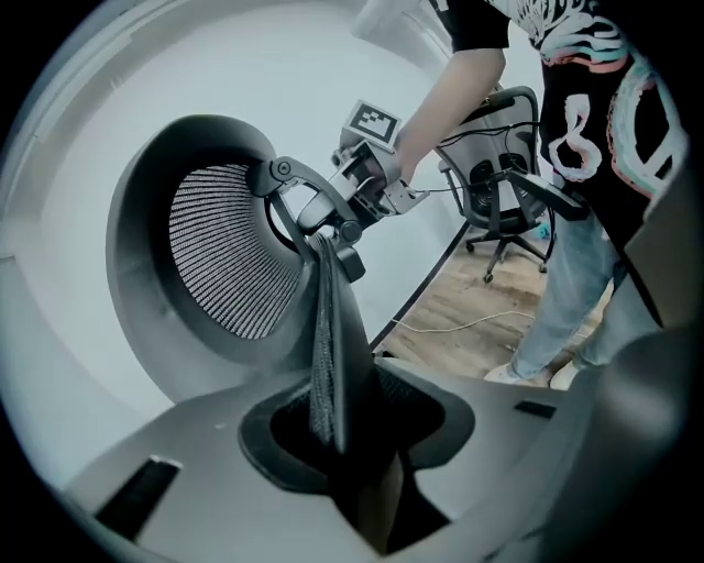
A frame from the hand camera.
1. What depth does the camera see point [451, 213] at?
1.26 metres.
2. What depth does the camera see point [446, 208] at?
1.22 metres.
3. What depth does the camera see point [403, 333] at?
1.13 metres.
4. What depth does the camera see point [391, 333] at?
1.20 metres.
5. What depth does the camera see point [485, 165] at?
0.56 metres.
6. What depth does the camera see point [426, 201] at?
1.12 metres.
